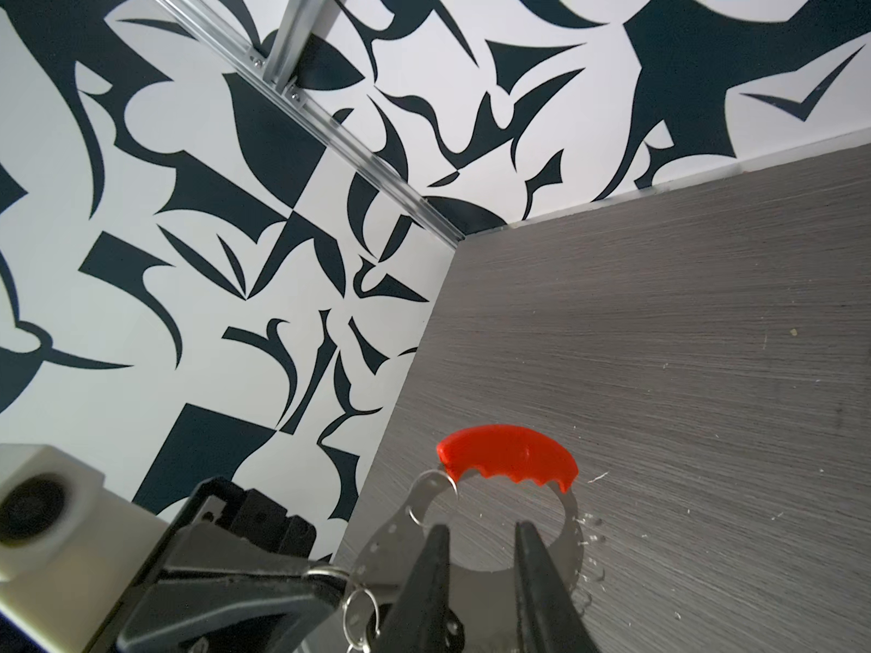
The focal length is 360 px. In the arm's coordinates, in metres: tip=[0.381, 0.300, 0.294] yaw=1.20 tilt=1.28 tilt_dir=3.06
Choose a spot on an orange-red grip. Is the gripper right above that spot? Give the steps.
Orange-red grip: at (515, 452)
Going straight down, the gripper lands at: (759, 608)
Offset right in the picture ≈ -0.042 m
Offset up in the picture ≈ 0.056 m
Picture right, in the arm's axes = (cos(yaw), sin(yaw)) = (cos(1.20), sin(1.20)) = (0.362, 0.932)
Picture up, in the arm's axes = (-sin(yaw), cos(yaw)) = (-0.932, 0.362)
Move = offset right × picture right + offset up × picture up = -0.042 × (0.362, 0.932) + 0.056 × (-0.932, 0.362) = (-0.067, -0.019) m
Goal = tip + move = (0.381, 0.300) + (-0.067, -0.019) = (0.314, 0.281) m
Distance to move = √((-0.067)² + (-0.019)²) = 0.070 m
Lined up (within 0.02 m)? 0.070 ≥ 0.02, so no
